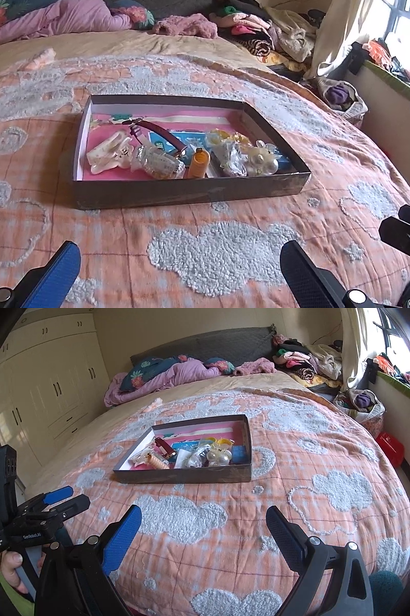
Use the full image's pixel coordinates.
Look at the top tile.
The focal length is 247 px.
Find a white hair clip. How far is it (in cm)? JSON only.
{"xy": [109, 156], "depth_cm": 28.4}
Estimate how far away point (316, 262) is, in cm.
24.5
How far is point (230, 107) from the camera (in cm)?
46.2
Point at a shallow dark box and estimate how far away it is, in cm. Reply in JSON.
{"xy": [191, 194], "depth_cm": 27.1}
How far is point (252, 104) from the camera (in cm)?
56.8
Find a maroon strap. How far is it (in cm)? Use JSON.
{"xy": [169, 138], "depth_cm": 31.2}
